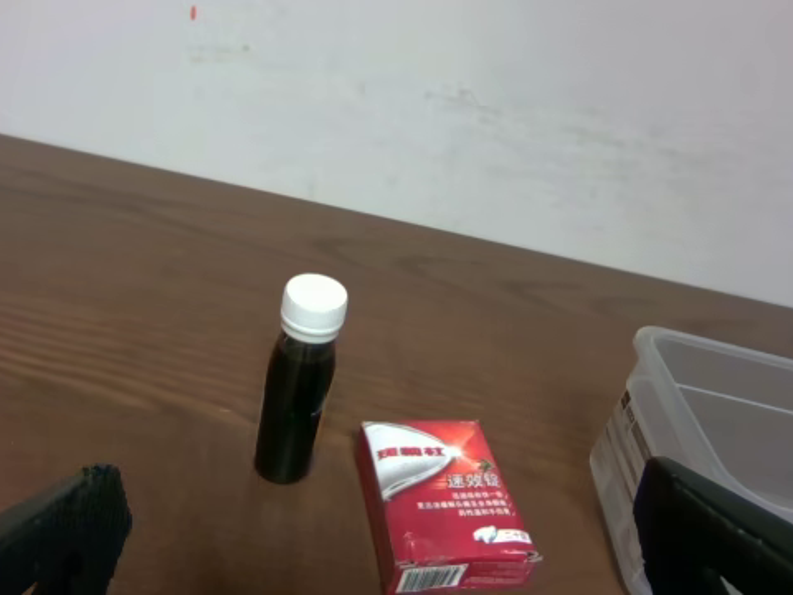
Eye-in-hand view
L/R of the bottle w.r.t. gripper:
left
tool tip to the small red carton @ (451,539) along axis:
0.100 metres
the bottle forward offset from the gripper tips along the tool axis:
0.139 metres
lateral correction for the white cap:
left 0.023 metres
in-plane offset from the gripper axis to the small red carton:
right 0.039 metres / down 0.134 metres
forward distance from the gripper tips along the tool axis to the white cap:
0.145 metres
